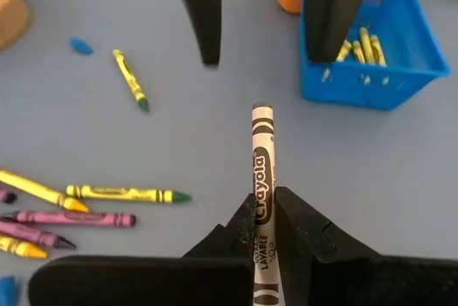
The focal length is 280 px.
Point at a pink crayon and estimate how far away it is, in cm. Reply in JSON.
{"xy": [109, 219], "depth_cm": 19.2}
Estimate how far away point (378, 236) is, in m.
0.200
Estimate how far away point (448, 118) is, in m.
0.267
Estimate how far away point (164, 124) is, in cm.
24.8
